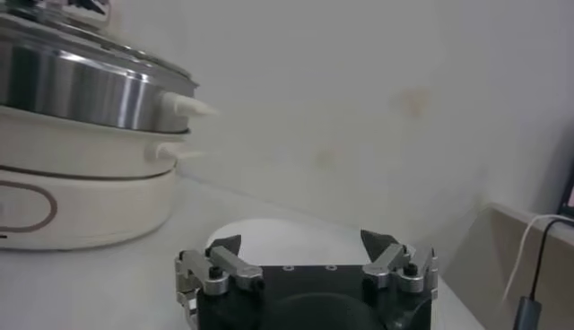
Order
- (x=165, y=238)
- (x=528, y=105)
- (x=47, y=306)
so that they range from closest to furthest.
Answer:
(x=47, y=306) < (x=165, y=238) < (x=528, y=105)

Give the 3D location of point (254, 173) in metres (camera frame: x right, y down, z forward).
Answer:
(-0.086, 0.007, 0.732)

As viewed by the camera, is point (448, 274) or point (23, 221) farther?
point (448, 274)

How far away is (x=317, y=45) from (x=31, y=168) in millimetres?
587

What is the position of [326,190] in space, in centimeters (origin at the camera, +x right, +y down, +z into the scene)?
(9.0, 4.9, 72.5)

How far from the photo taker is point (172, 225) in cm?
46.7

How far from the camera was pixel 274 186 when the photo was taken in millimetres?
732

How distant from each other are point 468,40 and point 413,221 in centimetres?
43.2

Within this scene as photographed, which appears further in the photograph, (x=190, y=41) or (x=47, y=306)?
(x=190, y=41)

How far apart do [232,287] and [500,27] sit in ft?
2.630

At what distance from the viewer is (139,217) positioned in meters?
0.379

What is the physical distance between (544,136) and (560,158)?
0.209 ft

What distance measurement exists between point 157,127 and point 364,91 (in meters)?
0.491

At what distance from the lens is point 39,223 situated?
30.1 centimetres

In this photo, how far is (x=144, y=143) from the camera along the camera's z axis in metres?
0.343

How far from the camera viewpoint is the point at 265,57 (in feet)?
2.293

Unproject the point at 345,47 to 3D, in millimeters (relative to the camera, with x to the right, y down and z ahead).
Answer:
(131, -285, 681)

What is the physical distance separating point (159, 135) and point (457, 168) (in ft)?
2.146

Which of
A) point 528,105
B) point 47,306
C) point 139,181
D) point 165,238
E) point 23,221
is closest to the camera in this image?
point 47,306

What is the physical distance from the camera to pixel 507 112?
0.673 m

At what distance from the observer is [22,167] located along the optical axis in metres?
0.287

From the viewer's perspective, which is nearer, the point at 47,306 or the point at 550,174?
the point at 47,306

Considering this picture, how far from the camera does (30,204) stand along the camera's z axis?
29.4 centimetres
